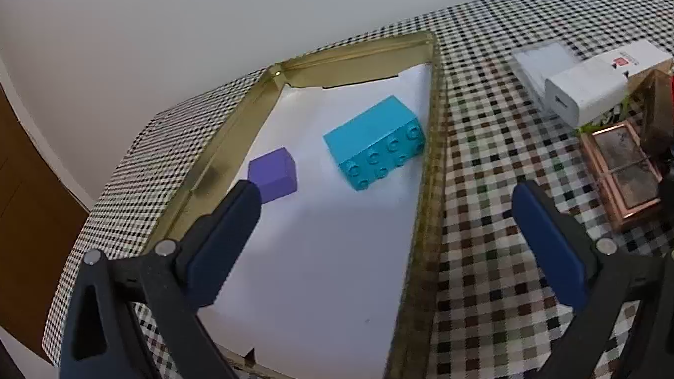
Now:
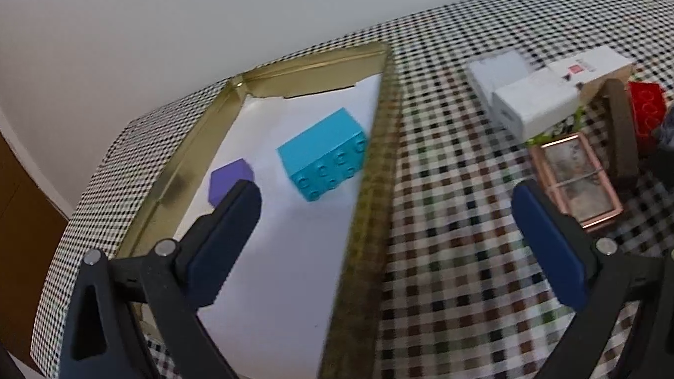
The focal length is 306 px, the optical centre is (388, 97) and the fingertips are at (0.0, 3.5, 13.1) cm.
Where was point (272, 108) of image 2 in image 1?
[311, 98]
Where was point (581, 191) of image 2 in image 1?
[632, 177]
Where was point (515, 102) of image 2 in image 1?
[570, 89]
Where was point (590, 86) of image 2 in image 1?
[635, 78]
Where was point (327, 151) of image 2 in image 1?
[379, 138]
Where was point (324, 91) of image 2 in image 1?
[366, 80]
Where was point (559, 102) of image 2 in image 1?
[610, 90]
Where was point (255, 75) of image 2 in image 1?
[293, 64]
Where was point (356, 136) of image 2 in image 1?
[409, 123]
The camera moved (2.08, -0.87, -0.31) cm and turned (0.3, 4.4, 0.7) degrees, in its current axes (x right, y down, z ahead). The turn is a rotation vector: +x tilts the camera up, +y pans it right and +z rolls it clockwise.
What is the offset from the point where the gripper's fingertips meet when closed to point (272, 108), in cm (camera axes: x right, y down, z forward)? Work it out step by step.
Match in image 1: (311, 98)
Lens distortion: too large to triangulate
Depth ≈ 34.1 cm
Right of the camera ≈ -13.6 cm
Down from the camera ≈ 1.3 cm
Offset = (right, down, depth) − fingertips = (-13.6, 1.3, 34.1) − (0.0, 3.5, 13.1) = (-13.6, -2.2, 21.0) cm
Between the fingers? no
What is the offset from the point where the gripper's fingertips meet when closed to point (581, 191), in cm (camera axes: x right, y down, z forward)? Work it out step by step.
Match in image 1: (632, 177)
Lens distortion: too large to triangulate
Depth ≈ 14.8 cm
Right of the camera ≈ 11.4 cm
Down from the camera ≈ 5.5 cm
Offset = (right, down, depth) − fingertips = (11.4, 5.5, 14.8) − (0.0, 3.5, 13.1) = (11.4, 2.0, 1.7) cm
Between the fingers? no
